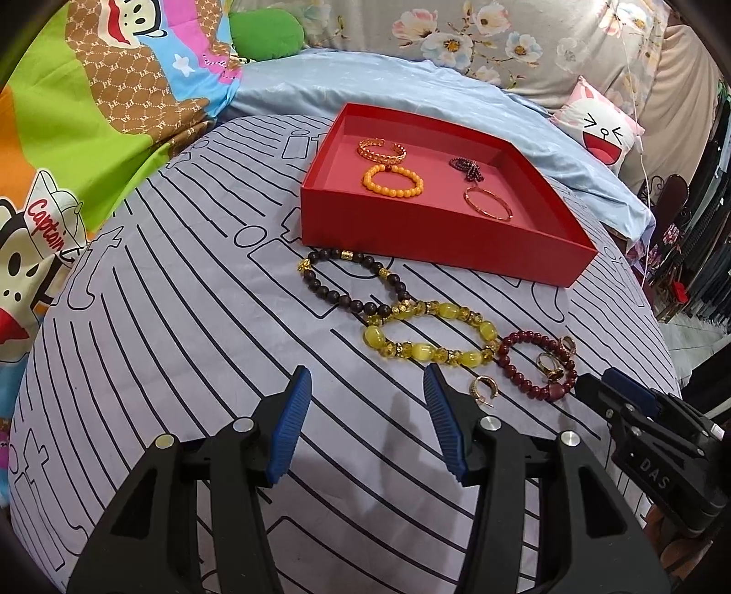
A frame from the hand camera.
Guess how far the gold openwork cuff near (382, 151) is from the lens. 319 mm
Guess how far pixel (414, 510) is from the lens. 107 mm
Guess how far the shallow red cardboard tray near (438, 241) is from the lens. 187 mm
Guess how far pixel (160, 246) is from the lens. 181 mm
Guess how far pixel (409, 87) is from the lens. 527 mm
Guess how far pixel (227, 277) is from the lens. 175 mm
